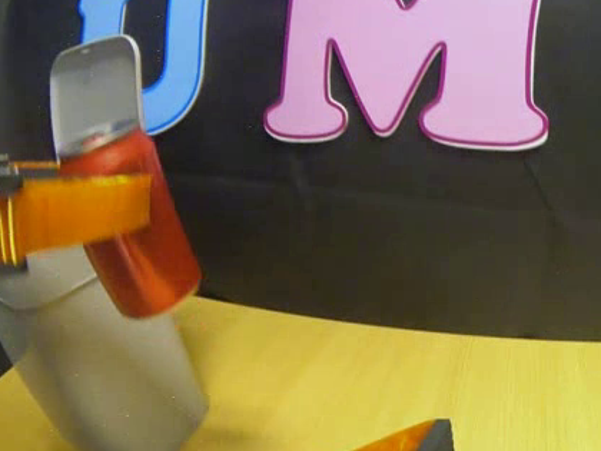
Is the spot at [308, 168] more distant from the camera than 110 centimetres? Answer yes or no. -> No.
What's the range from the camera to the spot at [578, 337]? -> ~56.2 centimetres.
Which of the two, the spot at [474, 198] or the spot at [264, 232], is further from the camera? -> The spot at [264, 232].
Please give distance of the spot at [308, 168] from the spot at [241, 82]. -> ~16.0 centimetres.
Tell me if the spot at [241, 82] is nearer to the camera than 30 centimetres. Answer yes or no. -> No.
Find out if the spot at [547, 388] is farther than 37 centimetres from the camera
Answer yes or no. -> Yes.
